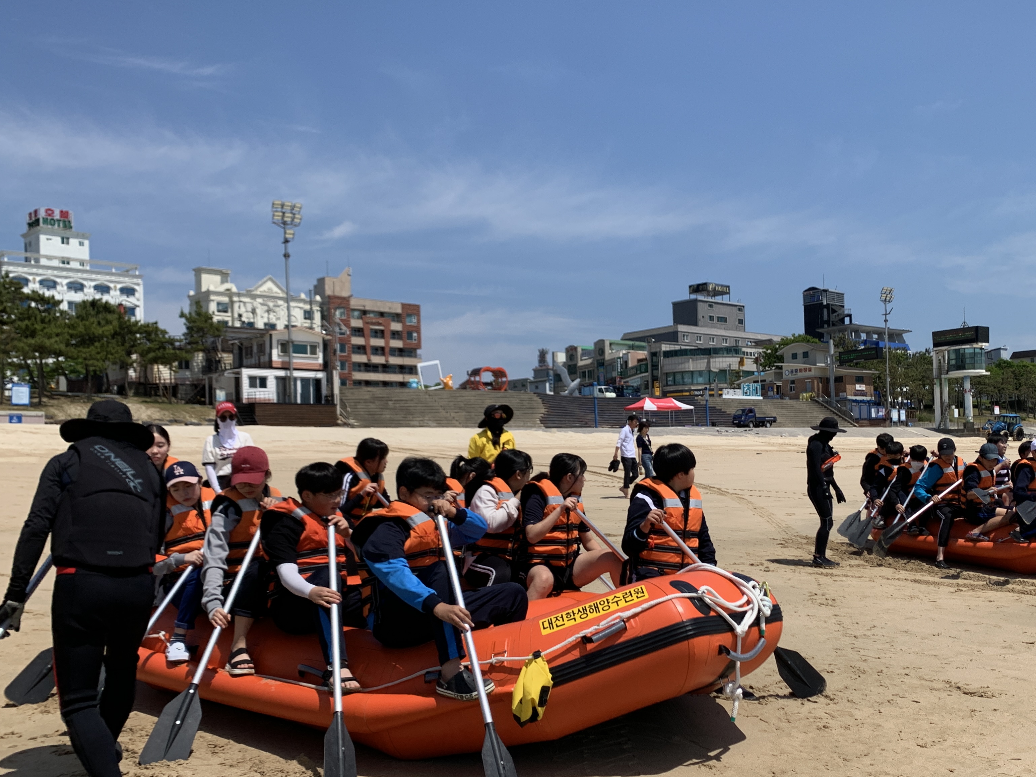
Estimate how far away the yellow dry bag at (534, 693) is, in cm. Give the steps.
Edge pixels: (542, 656), (520, 726)
Actual size: about 34.4 cm
Apparent size = sqrt((542 - 520)^2 + (726 - 656)^2) = 73 px
Focal length: about 880 px
Distance from the camera = focal length * actual size / apparent size = 880 * 34.4 / 73 = 414.7 cm
